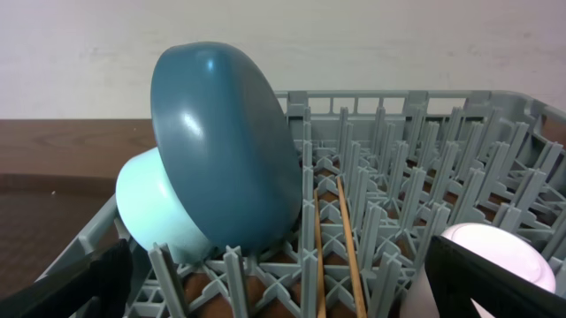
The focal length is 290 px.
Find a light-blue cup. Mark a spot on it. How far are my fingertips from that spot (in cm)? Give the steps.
Where the fingertips would meet: pixel (279, 262), depth ~ 9.5 cm
Light-blue cup: pixel (157, 222), depth ~ 22.4 cm
Ahead = object depth - fingertip depth = 22.4 - 9.5 = 12.9 cm
Right of the fingertips ~ -9.6 cm
Down from the fingertips ~ 1.6 cm
Total distance = sqrt(ahead**2 + right**2 + down**2) = sqrt(12.9**2 + (-9.6)**2 + 1.6**2) = 16.2 cm
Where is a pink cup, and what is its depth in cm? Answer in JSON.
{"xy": [486, 239], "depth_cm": 17.7}
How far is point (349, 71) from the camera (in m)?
0.569
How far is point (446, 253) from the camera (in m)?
0.080
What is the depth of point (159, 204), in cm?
22.7
